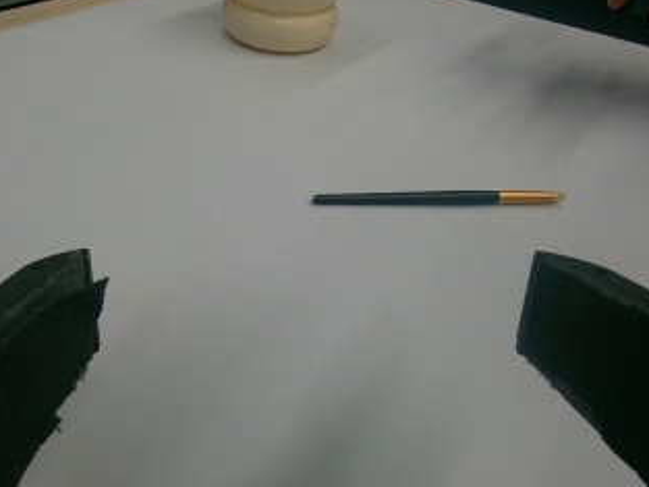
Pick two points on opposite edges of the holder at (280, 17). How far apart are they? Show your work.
True size ≈ 9.6 cm
Edges: (224, 21), (336, 21)
Size in pixels = 336 − 224 = 112 px
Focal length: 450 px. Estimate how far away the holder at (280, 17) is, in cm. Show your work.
Distance = focal length × true size ÷ size in pixels = 450 × 9.6 ÷ 112 = 38.6 cm
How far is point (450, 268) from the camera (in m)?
0.23
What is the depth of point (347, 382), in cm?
17.8
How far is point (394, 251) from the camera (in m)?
0.23
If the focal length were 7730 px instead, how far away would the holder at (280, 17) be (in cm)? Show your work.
Distance = focal length × true size ÷ size in pixels = 7730 × 9.6 ÷ 112 = 662.6 cm
